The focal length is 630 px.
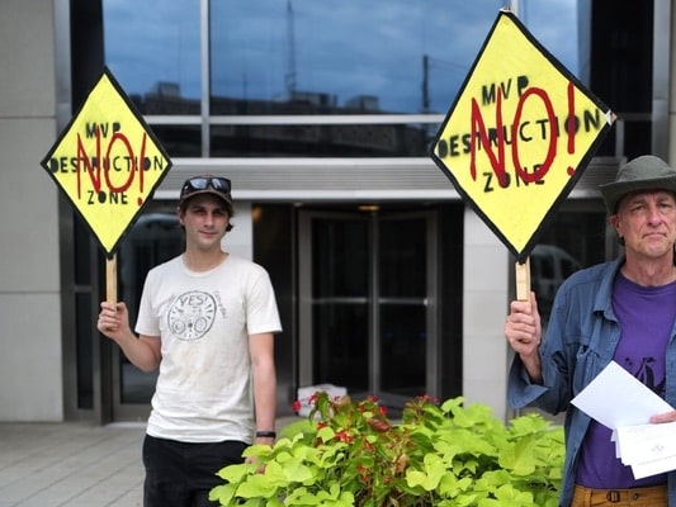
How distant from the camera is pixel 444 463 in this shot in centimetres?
221

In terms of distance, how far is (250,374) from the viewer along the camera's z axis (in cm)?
269

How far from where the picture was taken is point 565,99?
6.65 feet

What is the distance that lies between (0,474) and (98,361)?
1760 millimetres

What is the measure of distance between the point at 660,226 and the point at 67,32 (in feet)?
23.1

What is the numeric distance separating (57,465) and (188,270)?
13.7 feet

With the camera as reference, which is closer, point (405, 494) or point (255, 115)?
point (405, 494)

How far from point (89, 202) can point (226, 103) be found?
4.19 m

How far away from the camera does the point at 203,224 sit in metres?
2.60

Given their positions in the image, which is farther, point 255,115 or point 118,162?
point 255,115

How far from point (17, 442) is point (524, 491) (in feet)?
19.9

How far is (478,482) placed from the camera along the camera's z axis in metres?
2.13

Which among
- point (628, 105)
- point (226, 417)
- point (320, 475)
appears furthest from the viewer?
point (628, 105)

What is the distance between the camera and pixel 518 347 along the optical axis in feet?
6.41

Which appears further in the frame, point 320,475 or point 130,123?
point 130,123

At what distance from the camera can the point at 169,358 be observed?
8.69 feet

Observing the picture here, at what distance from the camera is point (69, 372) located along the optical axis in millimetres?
7407

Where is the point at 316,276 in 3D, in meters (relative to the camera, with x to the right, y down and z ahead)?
(-0.27, 0.30, 8.08)

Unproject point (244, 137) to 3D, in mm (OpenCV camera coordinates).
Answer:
(-1025, -1281, 7040)

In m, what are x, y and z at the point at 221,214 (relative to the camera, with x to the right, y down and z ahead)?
(-0.48, -0.16, 2.64)

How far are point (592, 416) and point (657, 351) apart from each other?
27cm

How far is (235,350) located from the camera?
260 cm

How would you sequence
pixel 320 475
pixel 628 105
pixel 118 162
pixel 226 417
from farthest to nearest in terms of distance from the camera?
pixel 628 105 > pixel 118 162 > pixel 226 417 > pixel 320 475
